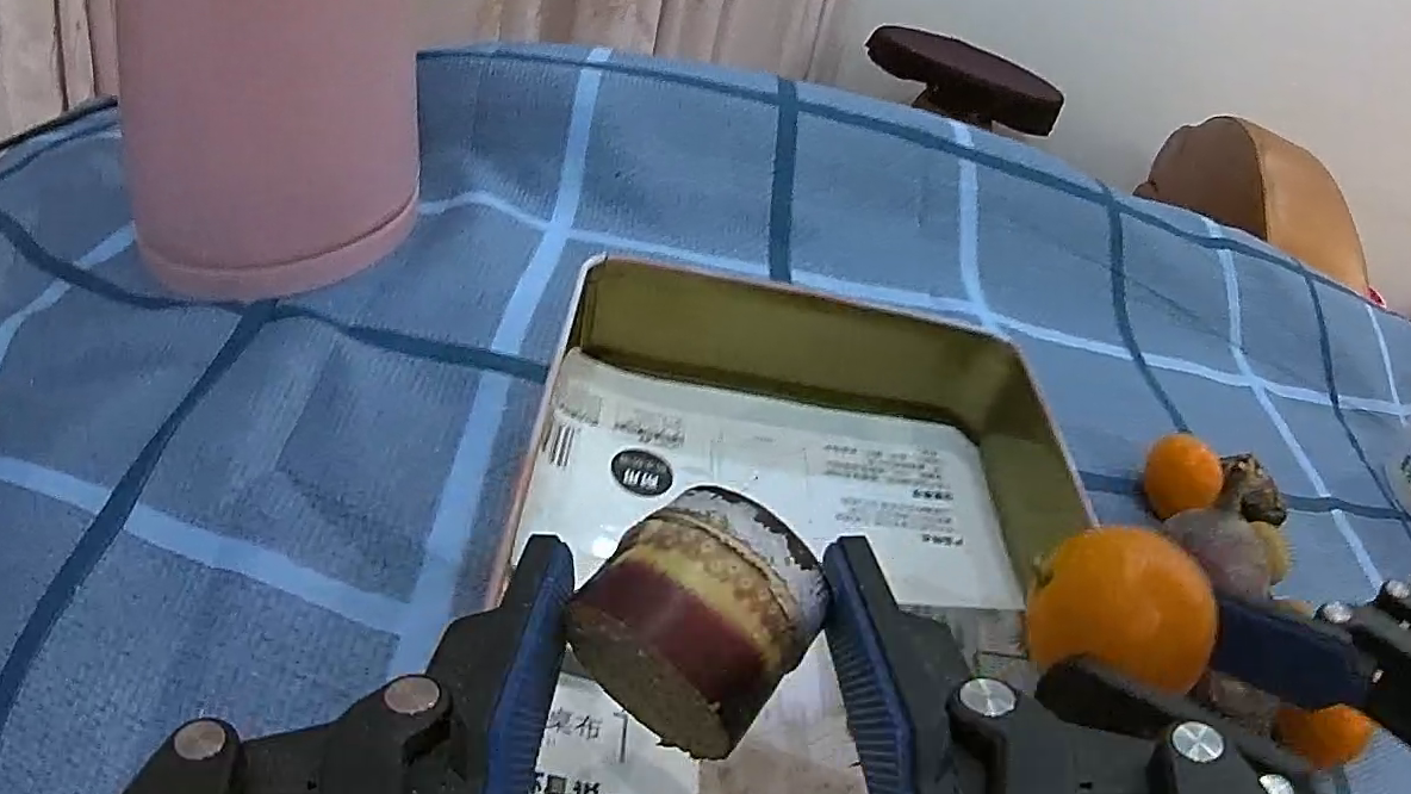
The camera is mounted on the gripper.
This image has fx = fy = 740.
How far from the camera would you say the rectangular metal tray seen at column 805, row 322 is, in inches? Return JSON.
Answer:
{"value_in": 9.6}
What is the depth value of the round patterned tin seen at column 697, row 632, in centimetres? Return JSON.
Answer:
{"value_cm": 9.4}
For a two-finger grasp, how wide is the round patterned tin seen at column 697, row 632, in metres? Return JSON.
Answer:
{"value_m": 0.031}
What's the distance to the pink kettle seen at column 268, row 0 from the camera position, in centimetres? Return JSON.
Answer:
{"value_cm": 19.2}
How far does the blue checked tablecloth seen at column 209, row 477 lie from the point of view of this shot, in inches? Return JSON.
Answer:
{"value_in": 7.1}
